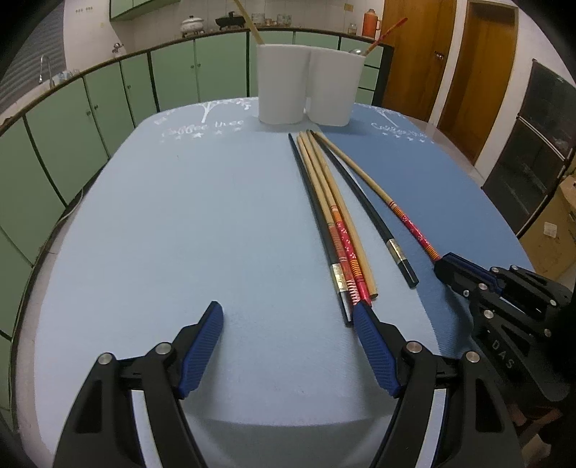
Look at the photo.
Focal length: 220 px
Q1. Give me the range from the camera to the surface at column 291, row 372.
A1. ~0.105 metres

Q2. Checking: how far is the surface at column 173, row 244 from my camera right now?
A2. ~0.152 metres

Q3. Depth check: which is nearer the camera, the surface at column 406, row 280 or the surface at column 426, row 100?
A3. the surface at column 406, row 280

Q4. Guess how far the surface at column 381, row 368 is from the lens.
A4. ~0.074 metres

